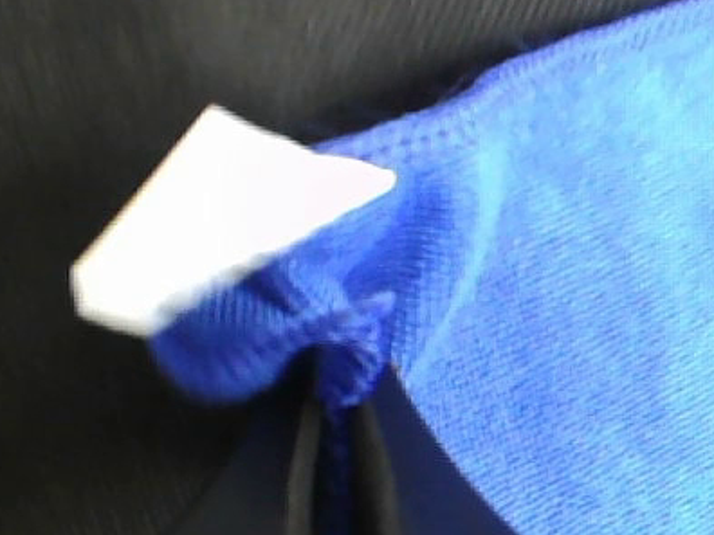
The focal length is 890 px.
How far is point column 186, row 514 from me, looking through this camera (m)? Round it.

0.08 metres

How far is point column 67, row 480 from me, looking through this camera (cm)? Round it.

13 centimetres

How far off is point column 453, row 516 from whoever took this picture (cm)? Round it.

8 centimetres

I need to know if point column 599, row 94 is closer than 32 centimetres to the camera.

Yep

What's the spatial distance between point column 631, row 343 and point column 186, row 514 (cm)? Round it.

10 centimetres

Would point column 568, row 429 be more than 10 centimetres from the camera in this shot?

Yep

